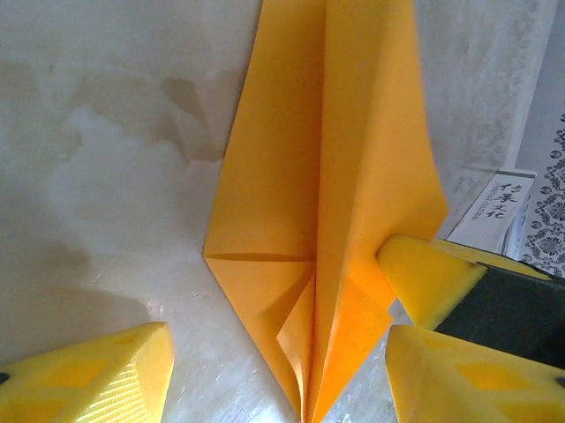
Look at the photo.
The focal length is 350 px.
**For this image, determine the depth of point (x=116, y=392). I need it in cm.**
6.3 cm.

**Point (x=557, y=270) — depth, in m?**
Approximately 0.567 m.

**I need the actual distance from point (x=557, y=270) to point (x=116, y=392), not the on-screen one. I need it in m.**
Just about 0.708 m.

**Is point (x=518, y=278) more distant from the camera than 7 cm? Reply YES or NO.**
YES

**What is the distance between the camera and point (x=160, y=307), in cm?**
9.6 cm, roughly.

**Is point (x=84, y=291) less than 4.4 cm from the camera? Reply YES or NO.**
NO

